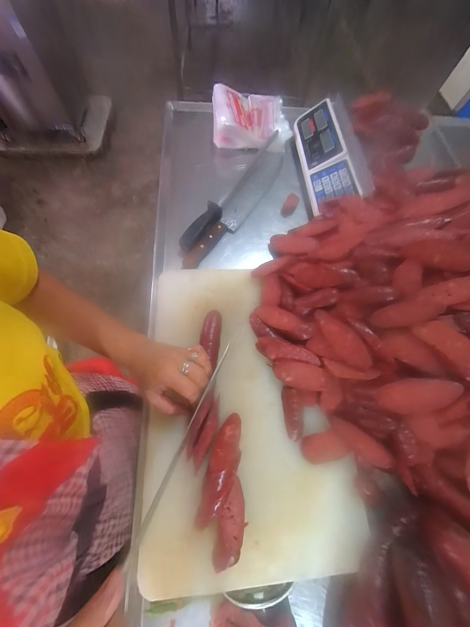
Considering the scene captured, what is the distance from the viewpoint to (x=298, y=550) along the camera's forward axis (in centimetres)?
27.9

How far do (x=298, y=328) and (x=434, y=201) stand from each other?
0.302 meters

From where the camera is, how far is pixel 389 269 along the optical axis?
0.339 meters

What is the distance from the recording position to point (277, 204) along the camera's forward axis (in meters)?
0.518

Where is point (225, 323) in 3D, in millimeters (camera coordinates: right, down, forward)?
(-15, 18, 383)

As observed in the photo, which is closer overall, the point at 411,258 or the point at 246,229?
the point at 411,258

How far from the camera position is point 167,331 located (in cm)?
37.5

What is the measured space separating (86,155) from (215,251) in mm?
1788

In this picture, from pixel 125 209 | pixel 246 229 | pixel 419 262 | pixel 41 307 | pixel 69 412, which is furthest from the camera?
pixel 125 209

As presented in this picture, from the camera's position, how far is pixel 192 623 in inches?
10.46

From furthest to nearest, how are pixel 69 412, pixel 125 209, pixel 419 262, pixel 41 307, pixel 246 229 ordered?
pixel 125 209
pixel 246 229
pixel 419 262
pixel 41 307
pixel 69 412

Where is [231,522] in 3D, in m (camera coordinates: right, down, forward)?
(-0.004, 0.248, 0.265)

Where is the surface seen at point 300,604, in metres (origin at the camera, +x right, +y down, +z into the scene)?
(0.081, 0.363, 0.279)

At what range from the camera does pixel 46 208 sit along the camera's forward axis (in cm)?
138.8

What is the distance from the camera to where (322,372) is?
1.104 ft

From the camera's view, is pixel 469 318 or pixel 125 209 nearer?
pixel 469 318

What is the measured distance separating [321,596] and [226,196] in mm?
663

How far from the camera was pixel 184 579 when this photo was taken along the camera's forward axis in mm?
264

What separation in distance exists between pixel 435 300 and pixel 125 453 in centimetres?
47.2

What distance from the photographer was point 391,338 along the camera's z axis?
31.3cm

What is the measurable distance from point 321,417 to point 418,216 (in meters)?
0.353

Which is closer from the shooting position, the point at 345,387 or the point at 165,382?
the point at 165,382
